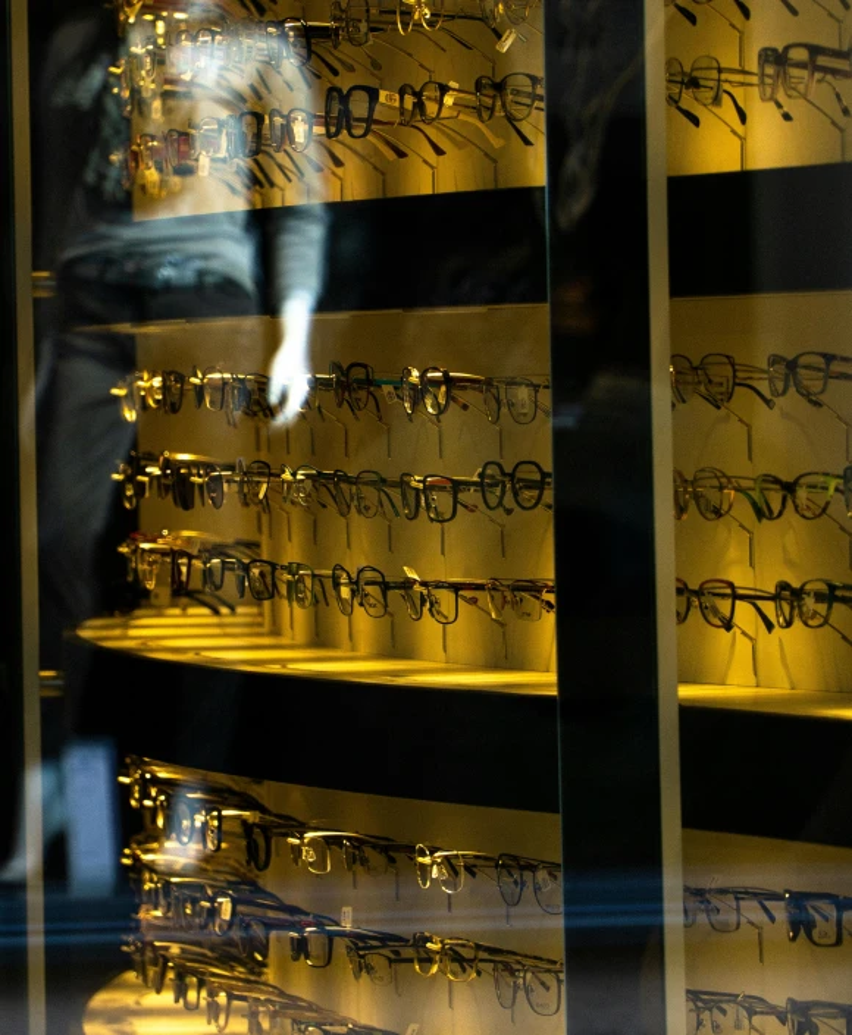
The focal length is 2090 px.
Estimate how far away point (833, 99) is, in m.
4.116
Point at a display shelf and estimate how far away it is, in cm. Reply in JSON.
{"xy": [318, 712], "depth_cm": 423.2}
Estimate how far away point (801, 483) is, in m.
4.192
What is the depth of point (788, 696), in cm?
410.9
